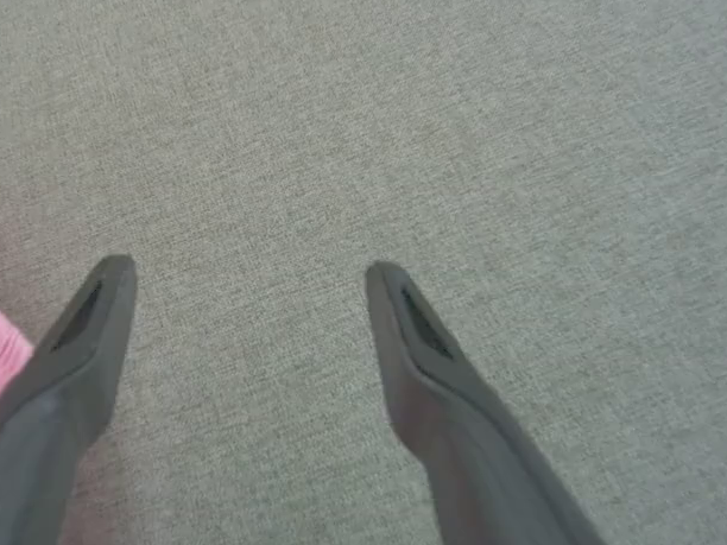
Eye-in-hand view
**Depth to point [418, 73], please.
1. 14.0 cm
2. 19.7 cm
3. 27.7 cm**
2

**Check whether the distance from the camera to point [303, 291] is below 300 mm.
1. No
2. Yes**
2

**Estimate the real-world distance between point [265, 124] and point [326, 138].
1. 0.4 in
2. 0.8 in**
2

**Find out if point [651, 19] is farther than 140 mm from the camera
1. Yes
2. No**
1

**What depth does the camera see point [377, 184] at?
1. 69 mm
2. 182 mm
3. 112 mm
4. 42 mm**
2

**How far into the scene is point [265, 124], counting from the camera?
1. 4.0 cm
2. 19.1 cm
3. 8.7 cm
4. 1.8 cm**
2

